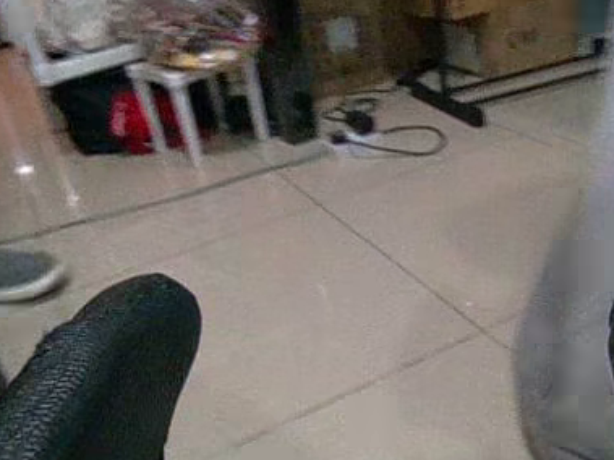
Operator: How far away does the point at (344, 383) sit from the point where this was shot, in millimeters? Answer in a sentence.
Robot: The distance between the camera and the point at (344, 383) comes out to 902 millimeters.
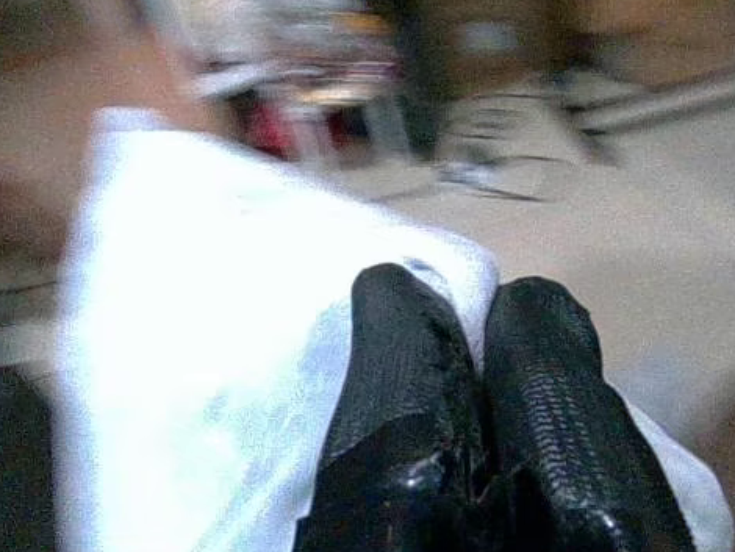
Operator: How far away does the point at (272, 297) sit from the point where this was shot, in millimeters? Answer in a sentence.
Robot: The distance between the camera and the point at (272, 297) comes out to 122 millimeters.
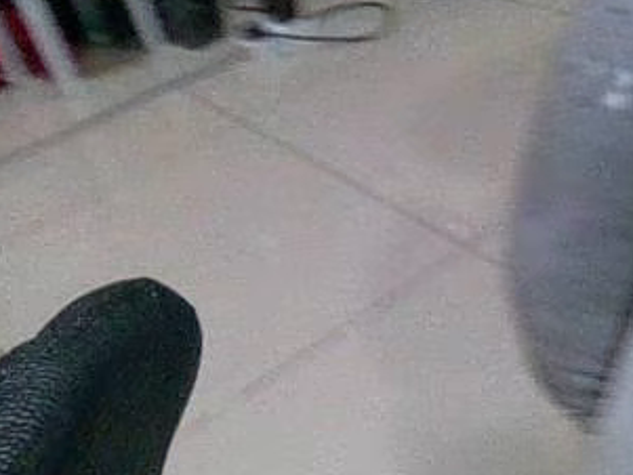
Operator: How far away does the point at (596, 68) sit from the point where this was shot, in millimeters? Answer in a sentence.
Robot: The distance between the camera and the point at (596, 68) comes out to 615 millimeters.
